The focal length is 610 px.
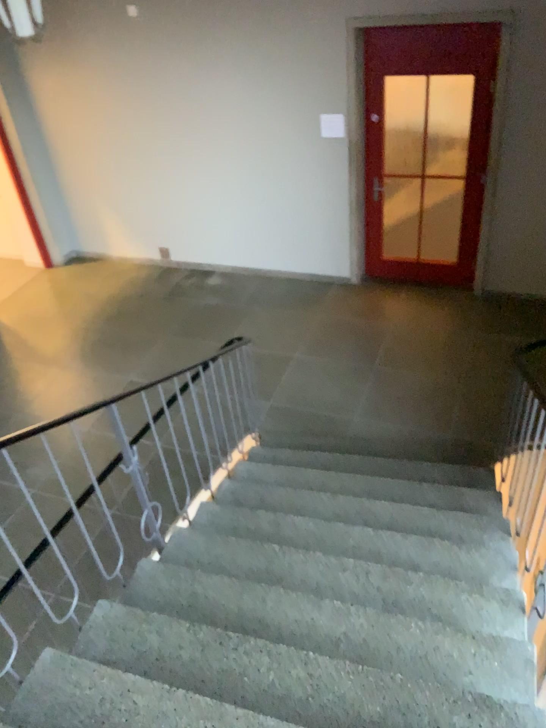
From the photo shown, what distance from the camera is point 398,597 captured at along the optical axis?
8.40 ft

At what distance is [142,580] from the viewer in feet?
8.54

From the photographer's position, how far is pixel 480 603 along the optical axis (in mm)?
2527

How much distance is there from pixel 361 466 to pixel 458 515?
0.86 meters

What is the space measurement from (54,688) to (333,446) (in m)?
2.72

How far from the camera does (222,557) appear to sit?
282cm

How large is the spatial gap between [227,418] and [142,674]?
7.04 feet

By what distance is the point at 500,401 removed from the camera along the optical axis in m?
4.49

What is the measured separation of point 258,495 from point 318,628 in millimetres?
1277

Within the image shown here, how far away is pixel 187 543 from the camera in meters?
2.94

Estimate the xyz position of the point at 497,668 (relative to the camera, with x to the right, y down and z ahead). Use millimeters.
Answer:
(795, 1098, 2145)

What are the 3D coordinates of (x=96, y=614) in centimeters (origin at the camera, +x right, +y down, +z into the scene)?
(-66, 97, 228)

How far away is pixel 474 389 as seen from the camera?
4848 millimetres

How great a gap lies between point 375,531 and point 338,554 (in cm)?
32

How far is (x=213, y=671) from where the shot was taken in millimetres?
2086

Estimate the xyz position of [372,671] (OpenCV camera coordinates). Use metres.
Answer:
(0.35, 1.08, 2.10)

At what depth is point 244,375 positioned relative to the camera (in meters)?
4.36
